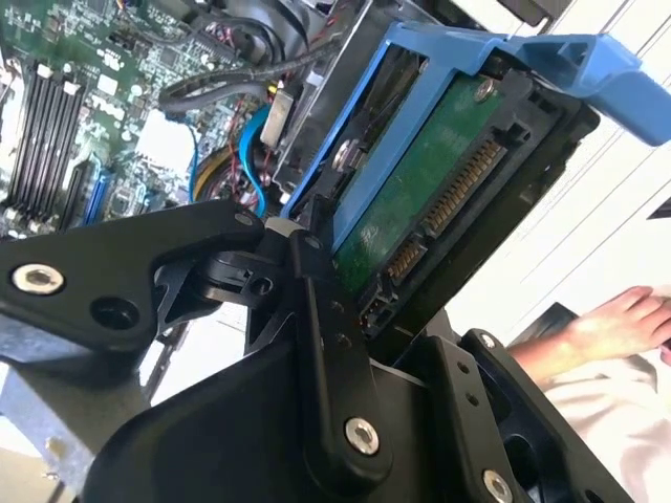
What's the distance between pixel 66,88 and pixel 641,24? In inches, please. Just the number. 18.0
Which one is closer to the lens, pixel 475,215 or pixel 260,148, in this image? pixel 475,215
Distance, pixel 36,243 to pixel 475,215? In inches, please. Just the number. 3.4
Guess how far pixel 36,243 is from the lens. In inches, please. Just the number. 2.8
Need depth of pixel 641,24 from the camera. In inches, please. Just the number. 12.9
